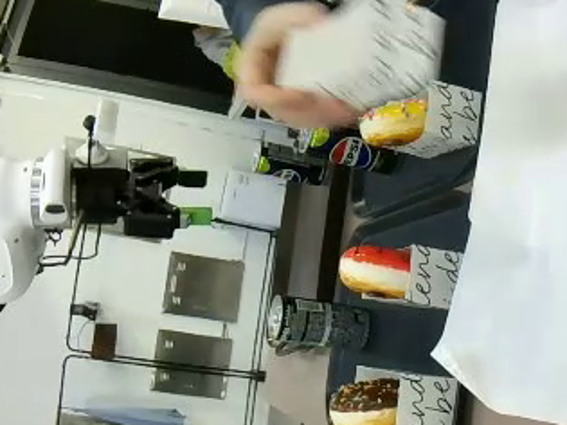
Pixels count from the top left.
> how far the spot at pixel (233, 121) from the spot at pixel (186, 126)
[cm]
25.4 centimetres
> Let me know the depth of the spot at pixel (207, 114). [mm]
3510 millimetres
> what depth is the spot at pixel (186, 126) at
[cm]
348.7 centimetres
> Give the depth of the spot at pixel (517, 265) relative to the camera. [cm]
43.9 centimetres
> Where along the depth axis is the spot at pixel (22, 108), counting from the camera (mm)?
3296 millimetres
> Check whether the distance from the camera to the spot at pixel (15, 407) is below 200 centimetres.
No
